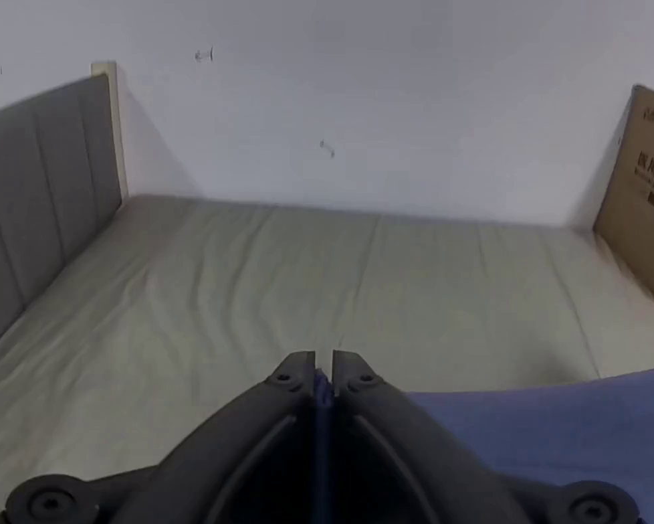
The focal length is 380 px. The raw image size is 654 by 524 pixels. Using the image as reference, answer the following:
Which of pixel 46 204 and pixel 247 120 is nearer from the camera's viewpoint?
pixel 46 204

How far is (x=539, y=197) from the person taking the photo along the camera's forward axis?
103.1 cm

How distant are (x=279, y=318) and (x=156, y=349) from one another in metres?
0.218

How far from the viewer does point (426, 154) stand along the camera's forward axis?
3.140 ft

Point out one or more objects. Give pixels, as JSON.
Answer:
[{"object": "shirt", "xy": [621, 442]}]

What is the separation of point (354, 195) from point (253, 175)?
281mm

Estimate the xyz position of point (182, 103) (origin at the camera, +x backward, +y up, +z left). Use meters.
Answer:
(-0.876, 0.399, 0.377)

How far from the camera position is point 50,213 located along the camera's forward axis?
2.115 feet

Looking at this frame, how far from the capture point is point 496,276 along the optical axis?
0.824 metres

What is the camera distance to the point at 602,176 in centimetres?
99.0

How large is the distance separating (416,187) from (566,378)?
0.632 m

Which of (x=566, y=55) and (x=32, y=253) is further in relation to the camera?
(x=566, y=55)

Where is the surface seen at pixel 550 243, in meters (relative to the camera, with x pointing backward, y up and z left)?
(-0.973, 0.032, -0.638)

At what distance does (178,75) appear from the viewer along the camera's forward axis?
0.832 meters

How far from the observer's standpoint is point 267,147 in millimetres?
950

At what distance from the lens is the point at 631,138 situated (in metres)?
0.871

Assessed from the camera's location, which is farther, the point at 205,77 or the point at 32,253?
the point at 205,77

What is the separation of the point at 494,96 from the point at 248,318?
804 millimetres
